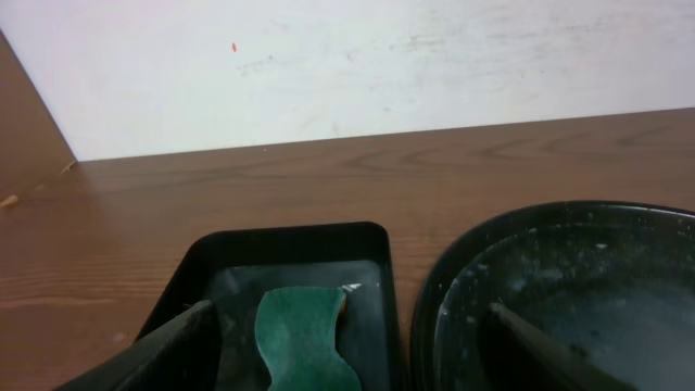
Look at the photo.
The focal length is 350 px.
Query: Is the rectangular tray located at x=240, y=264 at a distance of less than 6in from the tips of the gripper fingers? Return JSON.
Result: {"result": false}
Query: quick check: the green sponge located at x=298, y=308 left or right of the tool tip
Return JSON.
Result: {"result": "left"}
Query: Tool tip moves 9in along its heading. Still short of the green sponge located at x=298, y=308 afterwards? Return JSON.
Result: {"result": false}
